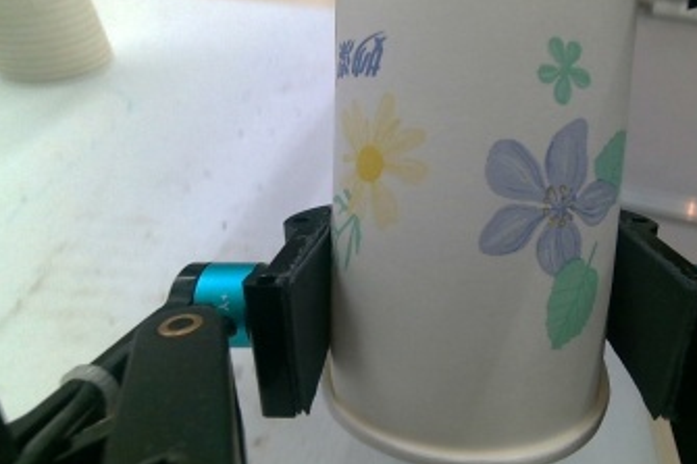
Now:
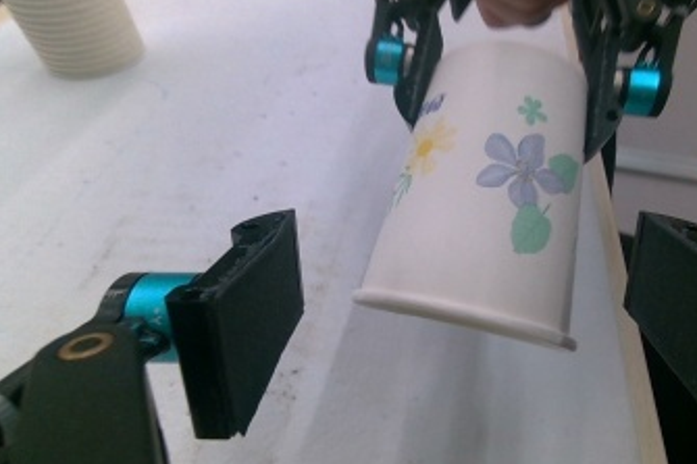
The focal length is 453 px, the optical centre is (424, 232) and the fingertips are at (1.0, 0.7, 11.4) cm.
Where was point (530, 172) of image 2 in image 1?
[568, 202]
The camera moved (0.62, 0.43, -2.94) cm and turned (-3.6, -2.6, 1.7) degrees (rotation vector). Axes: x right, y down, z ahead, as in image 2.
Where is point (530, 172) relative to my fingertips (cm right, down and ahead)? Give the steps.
Same point in image 1: (568, 202)
Lens distortion: small
Corrected for the turn = (568, 202) rotated by (3.6, 2.6, -1.7) degrees = (591, 168)
Disparity in x = 591 - 530 = 61 px
Pixels from centre = 591 - 424 = 167 px
Depth = (focal length × move right - pixels from centre × move ahead) / disparity = (453 × 0.62 - 167 × (-2.94)) / 61 = (280.86 - (-490.98)) / 61 = 771.84 / 61 = 12.7 cm
Right of the camera = (x - centre x) × depth / focal length = (530 - 424) × 12.7 / 453 = 3.0 cm
Down from the camera = (y - centre y) × depth / focal length = (172 - 232) × 12.7 / 453 = -1.7 cm
Offset = (right, down, depth) - fingertips = (3.0, -1.7, 12.7) - (1.0, 0.7, 11.4) = (2.0, -2.4, 1.3) cm
Would the fingertips close on that exact spot? no
